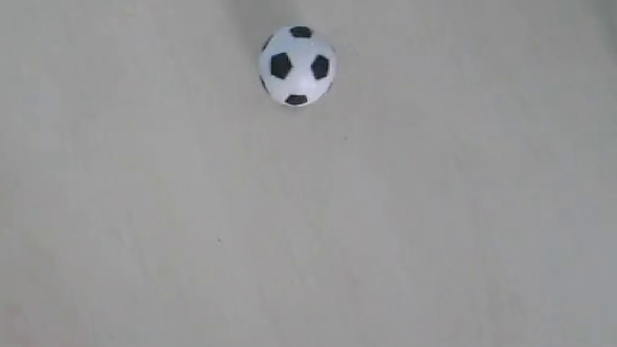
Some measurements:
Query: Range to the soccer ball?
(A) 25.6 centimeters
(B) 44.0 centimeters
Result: (A)
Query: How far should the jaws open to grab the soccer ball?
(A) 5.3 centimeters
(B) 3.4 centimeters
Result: (B)
